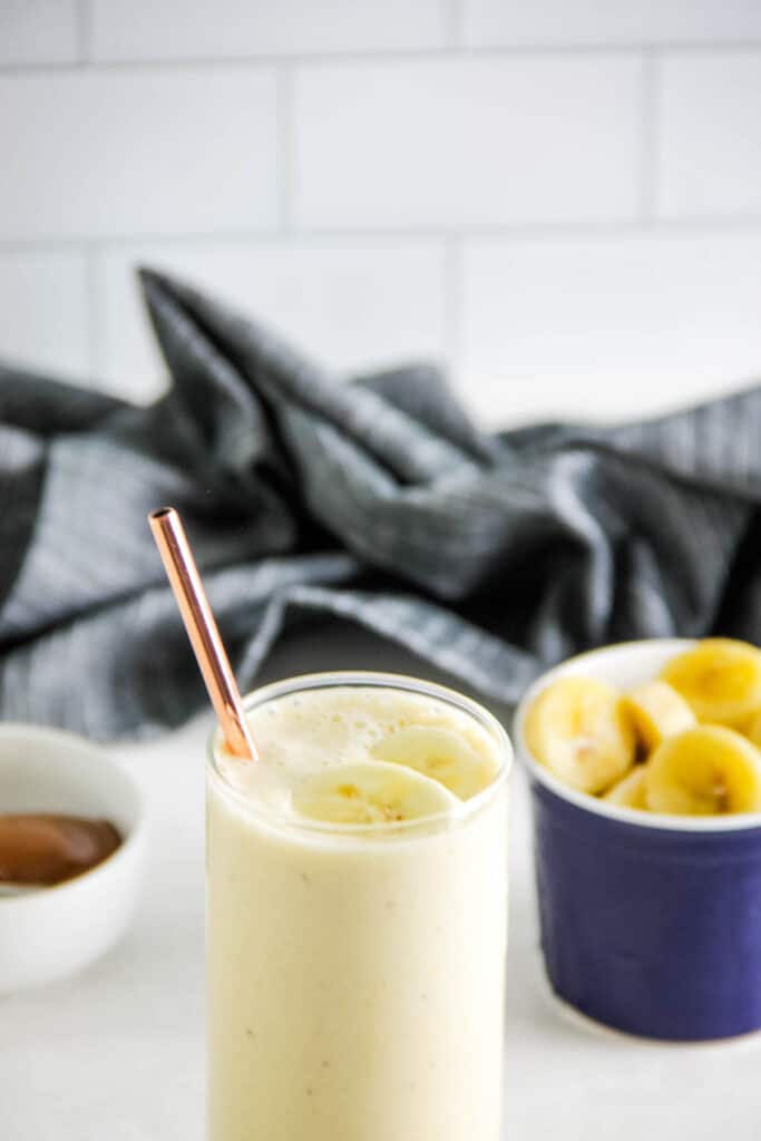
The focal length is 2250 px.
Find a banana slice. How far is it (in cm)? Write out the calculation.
Location: (371, 796)
Edge pixels: (293, 795), (455, 798)
Apparent size = √((455 − 293)² + (798 − 795)²) = 162 px
Real size ≈ 3.5 cm
Distance from the camera = focal length × real size / apparent size = 2250 × 3.5 / 162 = 48.6 cm
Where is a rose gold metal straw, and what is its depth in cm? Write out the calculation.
Location: (201, 630)
Edge pixels: (159, 509), (249, 758)
Apparent size = √((249 − 159)² + (758 − 509)²) = 265 px
Real size ≈ 5.9 cm
Distance from the camera = focal length × real size / apparent size = 2250 × 5.9 / 265 = 50.1 cm
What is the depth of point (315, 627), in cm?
71.4
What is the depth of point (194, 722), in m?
0.684
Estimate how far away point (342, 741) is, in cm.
50.7
